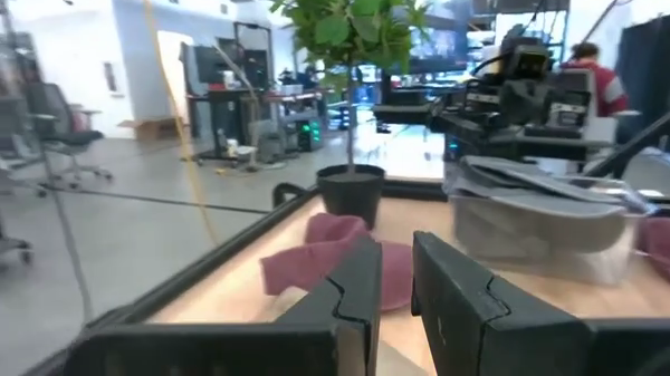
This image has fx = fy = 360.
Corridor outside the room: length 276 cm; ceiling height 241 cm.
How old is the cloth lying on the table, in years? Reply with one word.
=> Unknown
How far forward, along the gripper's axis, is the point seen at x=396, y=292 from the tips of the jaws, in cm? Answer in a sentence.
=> Only counting the approach direction, the point seen at x=396, y=292 is forward of the fingertip plane by 24.7 centimetres.
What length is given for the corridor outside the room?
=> The corridor's length is given as 276 cm.
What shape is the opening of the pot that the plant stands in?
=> Round
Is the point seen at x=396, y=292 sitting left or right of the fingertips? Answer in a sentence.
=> Aligning the TCP with the point seen at x=396, y=292 requires a shift to the right.
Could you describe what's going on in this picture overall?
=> A dark gripper is held over a light wooden table in what looks like a workshop or lab. On the table are a crumpled cloth, a potted plant and a clear bin with grey items in it. Behind it are desks, office chairs, assorted equipment and a person seen partly at the right.
